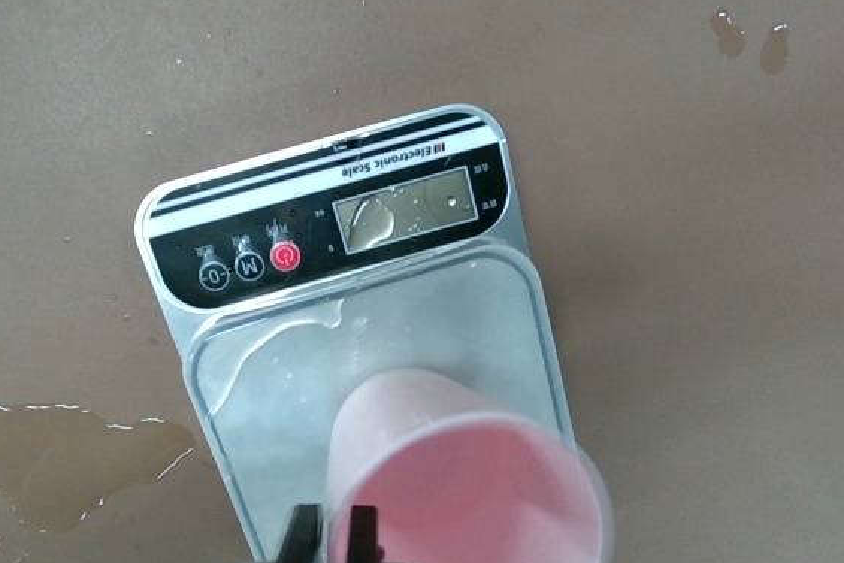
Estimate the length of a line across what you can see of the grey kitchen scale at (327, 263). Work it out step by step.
Real span ≈ 14.2 cm
Edges: (185, 382), (531, 262)
Span in the image = √((531 − 185)² + (382 − 262)²) = 366 px
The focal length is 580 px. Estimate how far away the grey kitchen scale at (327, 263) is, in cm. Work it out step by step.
Depth = focal length × real span / span in the image = 580 × 14.2 / 366 = 22.5 cm
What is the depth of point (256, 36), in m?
0.23
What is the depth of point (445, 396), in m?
0.20
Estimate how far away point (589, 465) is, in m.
0.28
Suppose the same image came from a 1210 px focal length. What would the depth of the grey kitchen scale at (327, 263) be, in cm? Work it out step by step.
Depth = focal length × real span / span in the image = 1210 × 14.2 / 366 = 46.9 cm
